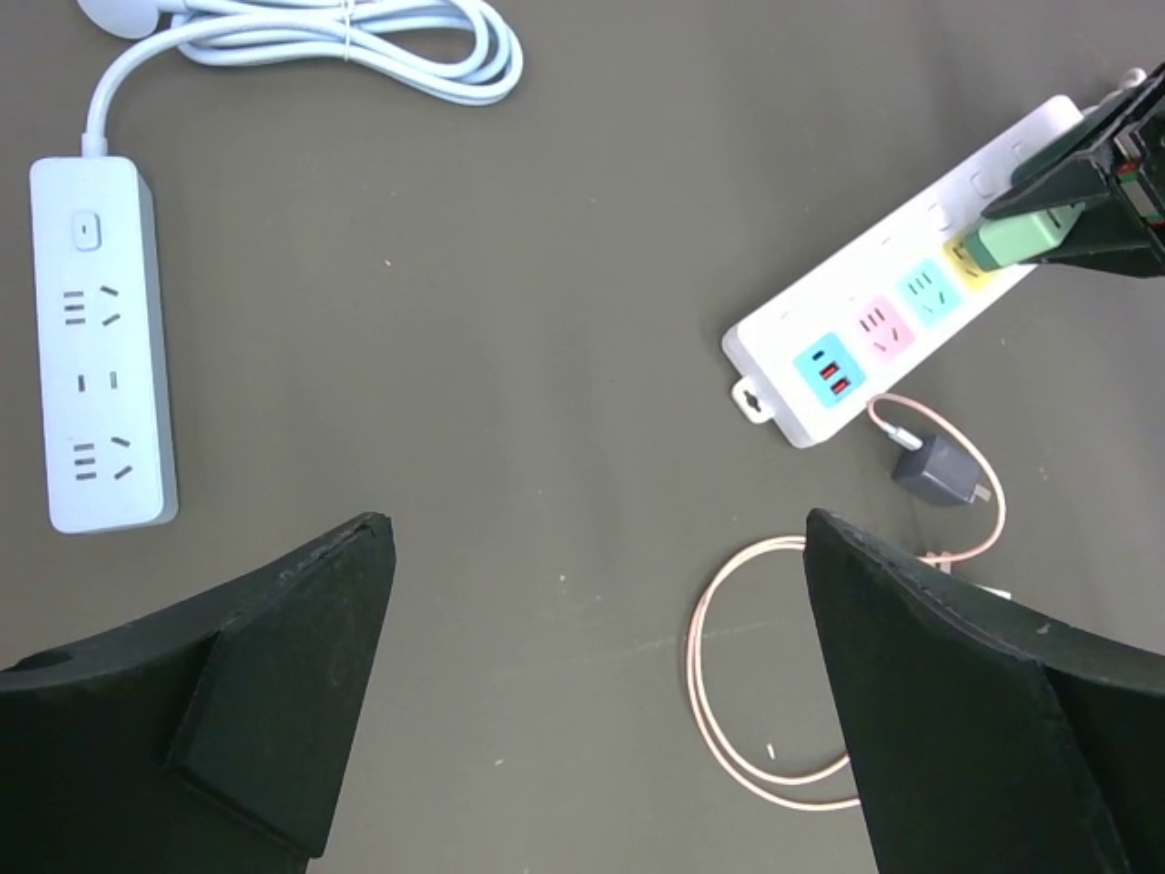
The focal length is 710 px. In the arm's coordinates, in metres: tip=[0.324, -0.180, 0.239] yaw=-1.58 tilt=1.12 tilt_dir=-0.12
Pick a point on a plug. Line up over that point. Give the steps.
Plug: at (940, 472)
Where the gripper would land: (500, 578)
Error right in the image ~ 0.238 m
Error up in the image ~ 0.059 m
Image right, in the arm's axes = (cos(yaw), sin(yaw)) = (cos(-1.58), sin(-1.58)) = (-0.009, -1.000)
Image up, in the arm's axes = (-sin(yaw), cos(yaw)) = (1.000, -0.009)
Move = error right * image right + error up * image up = 0.238 * (-0.009, -1.000) + 0.059 * (1.000, -0.009) = (0.057, -0.239) m
Goal = tip + move = (0.324, -0.180) + (0.057, -0.239) = (0.381, -0.419) m
Distance to move = sqrt(0.057**2 + (-0.239)**2) = 0.246 m
Lined up before moving (within 0.02 m)? 0.246 >= 0.02, so no
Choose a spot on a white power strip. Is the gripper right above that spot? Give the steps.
White power strip: at (863, 319)
Where the gripper would land: (500, 578)
Error right in the image ~ 0.194 m
Error up in the image ~ 0.143 m
Image right, in the arm's axes = (cos(yaw), sin(yaw)) = (cos(-1.58), sin(-1.58)) = (-0.009, -1.000)
Image up, in the arm's axes = (-sin(yaw), cos(yaw)) = (1.000, -0.009)
Move = error right * image right + error up * image up = 0.194 * (-0.009, -1.000) + 0.143 * (1.000, -0.009) = (0.141, -0.195) m
Goal = tip + move = (0.324, -0.180) + (0.141, -0.195) = (0.465, -0.375) m
Distance to move = sqrt(0.141**2 + (-0.195)**2) = 0.241 m
Lined up (within 0.02 m)? 0.241 >= 0.02, so no
